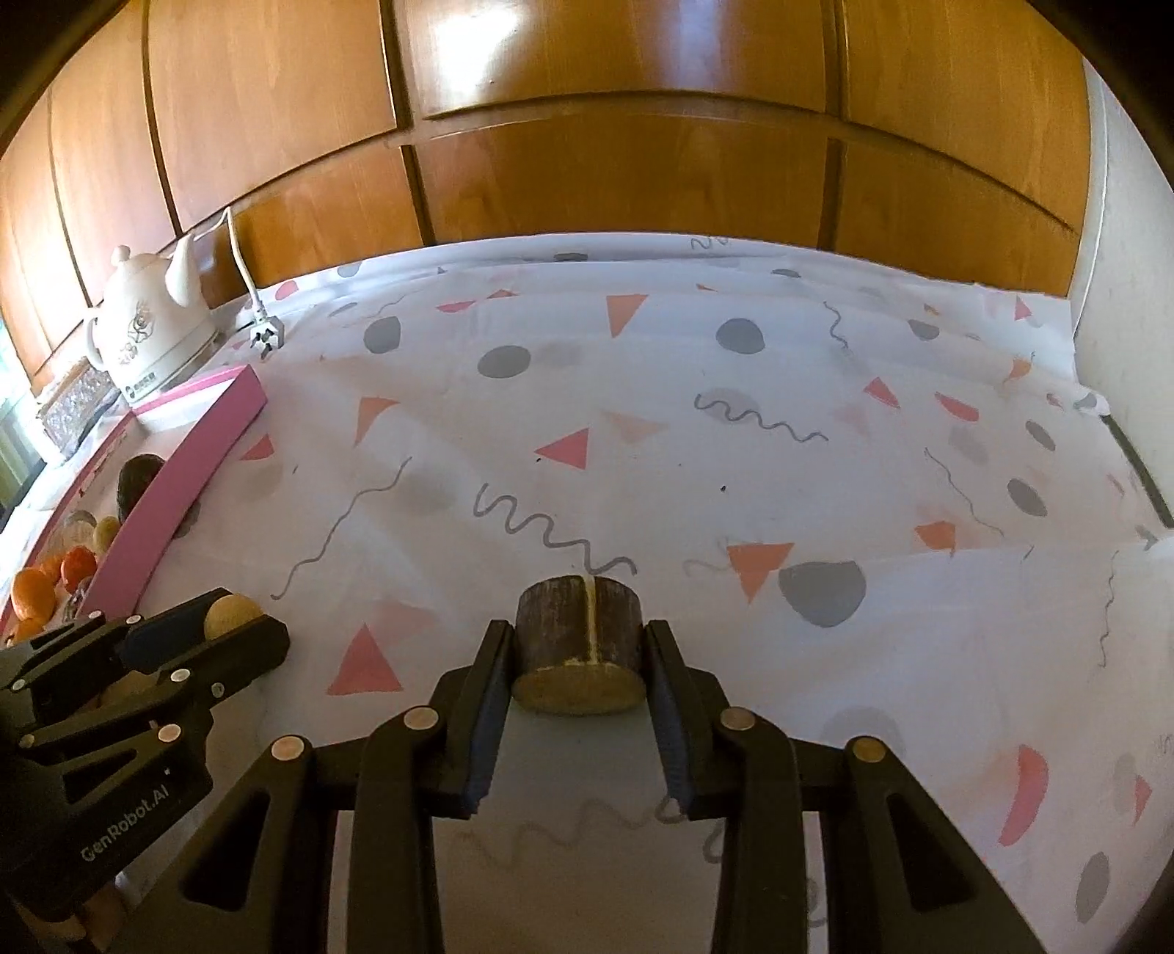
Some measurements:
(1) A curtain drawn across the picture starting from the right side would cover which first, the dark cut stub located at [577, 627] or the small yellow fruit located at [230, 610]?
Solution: the dark cut stub
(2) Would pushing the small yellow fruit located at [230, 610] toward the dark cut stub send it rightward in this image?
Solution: yes
